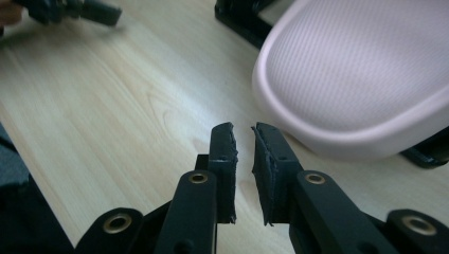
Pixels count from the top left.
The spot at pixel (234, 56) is 0.0 in above the table.
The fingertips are 3.7 in off the table.
